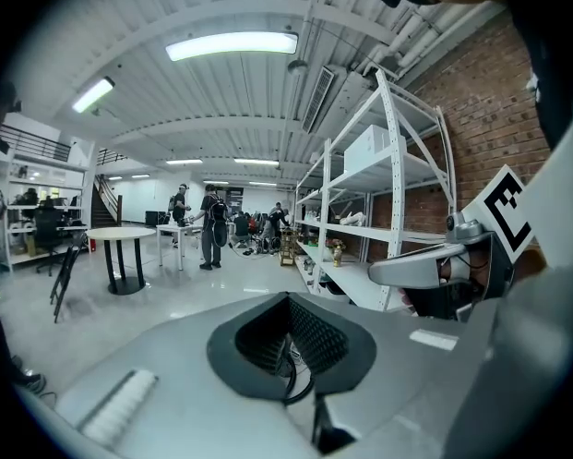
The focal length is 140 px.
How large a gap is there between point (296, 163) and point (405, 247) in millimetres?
4052

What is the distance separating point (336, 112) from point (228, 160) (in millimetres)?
3665

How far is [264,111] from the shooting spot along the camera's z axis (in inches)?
78.04

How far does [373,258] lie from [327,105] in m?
2.08

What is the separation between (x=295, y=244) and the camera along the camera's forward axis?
10.546ft

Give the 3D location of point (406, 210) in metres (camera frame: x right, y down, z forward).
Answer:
(1.105, -0.174, 1.044)

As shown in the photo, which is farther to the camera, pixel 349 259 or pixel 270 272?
pixel 270 272

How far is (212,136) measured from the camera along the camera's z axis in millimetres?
2733

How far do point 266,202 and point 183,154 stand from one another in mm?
3421

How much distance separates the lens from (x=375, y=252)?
1439mm

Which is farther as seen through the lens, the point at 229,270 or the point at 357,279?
the point at 229,270

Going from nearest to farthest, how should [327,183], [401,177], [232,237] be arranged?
[401,177] < [327,183] < [232,237]

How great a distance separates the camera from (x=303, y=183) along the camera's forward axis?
2.89 metres

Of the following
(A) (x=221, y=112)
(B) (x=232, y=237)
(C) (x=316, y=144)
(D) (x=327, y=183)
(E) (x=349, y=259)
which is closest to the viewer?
(D) (x=327, y=183)

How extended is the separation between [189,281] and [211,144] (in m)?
3.35

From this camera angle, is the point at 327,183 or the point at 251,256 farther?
the point at 251,256

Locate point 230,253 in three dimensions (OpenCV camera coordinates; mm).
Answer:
(-1480, 636, 3515)

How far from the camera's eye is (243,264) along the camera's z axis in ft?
9.32

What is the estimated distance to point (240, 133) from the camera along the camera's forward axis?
8.888ft

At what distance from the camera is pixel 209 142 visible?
9.888 ft

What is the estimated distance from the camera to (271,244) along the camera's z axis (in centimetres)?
415.9

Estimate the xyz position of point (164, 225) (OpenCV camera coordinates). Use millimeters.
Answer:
(-2149, -54, 2017)

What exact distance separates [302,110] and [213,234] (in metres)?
2.68
